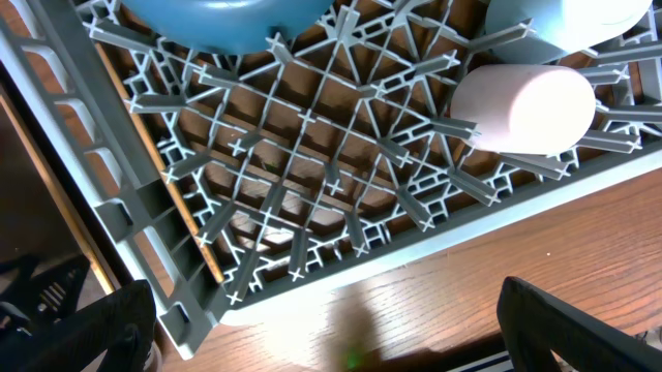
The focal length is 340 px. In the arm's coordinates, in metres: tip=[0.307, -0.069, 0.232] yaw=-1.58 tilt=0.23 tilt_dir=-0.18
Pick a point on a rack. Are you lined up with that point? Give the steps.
Rack: at (298, 252)
Going straight down, the gripper lands at: (319, 171)
Offset right in the picture ≈ -0.018 m
Offset up in the picture ≈ -0.063 m
Picture right, in the arm's axes = (cos(yaw), sin(yaw)) = (cos(-1.58), sin(-1.58)) = (-0.009, -1.000)
Picture up, in the arm's axes = (-sin(yaw), cos(yaw)) = (1.000, -0.009)
Move = offset right · picture right + offset up · picture up = -0.018 · (-0.009, -1.000) + (-0.063) · (1.000, -0.009) = (-0.063, 0.019) m
Target = tip + move = (0.307, -0.069) + (-0.063, 0.019) = (0.244, -0.050) m
Length of the move = √((-0.063)² + 0.019²) = 0.066 m
Lined up (within 0.02 m)? 0.066 ≥ 0.02, so no
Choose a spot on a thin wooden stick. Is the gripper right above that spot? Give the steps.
Thin wooden stick: at (155, 155)
Going straight down, the gripper lands at: (319, 171)
Offset right in the picture ≈ -0.149 m
Offset up in the picture ≈ 0.018 m
Picture right, in the arm's axes = (cos(yaw), sin(yaw)) = (cos(-1.58), sin(-1.58)) = (-0.009, -1.000)
Picture up, in the arm's axes = (-sin(yaw), cos(yaw)) = (1.000, -0.009)
Move = offset right · picture right + offset up · picture up = -0.149 · (-0.009, -1.000) + 0.018 · (1.000, -0.009) = (0.019, 0.149) m
Target = tip + move = (0.307, -0.069) + (0.019, 0.149) = (0.326, 0.080) m
Length of the move = √(0.019² + 0.149²) = 0.150 m
Lined up (within 0.02 m)? 0.150 ≥ 0.02, so no
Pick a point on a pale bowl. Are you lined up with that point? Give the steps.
Pale bowl: at (564, 21)
Going straight down, the gripper lands at: (319, 171)
Offset right in the picture ≈ 0.156 m
Offset up in the picture ≈ 0.113 m
Picture right, in the arm's axes = (cos(yaw), sin(yaw)) = (cos(-1.58), sin(-1.58)) = (-0.009, -1.000)
Picture up, in the arm's axes = (-sin(yaw), cos(yaw)) = (1.000, -0.009)
Move = offset right · picture right + offset up · picture up = 0.156 · (-0.009, -1.000) + 0.113 · (1.000, -0.009) = (0.112, -0.157) m
Target = tip + move = (0.307, -0.069) + (0.112, -0.157) = (0.419, -0.226) m
Length of the move = √(0.112² + (-0.157)²) = 0.193 m
Lined up (within 0.02 m)? 0.193 ≥ 0.02, so no
